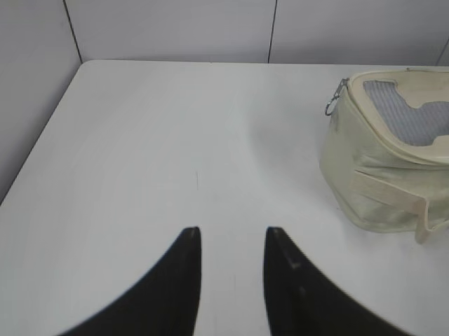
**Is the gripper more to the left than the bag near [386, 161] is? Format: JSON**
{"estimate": true}

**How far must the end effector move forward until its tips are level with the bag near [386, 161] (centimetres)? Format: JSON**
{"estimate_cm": 17.5}

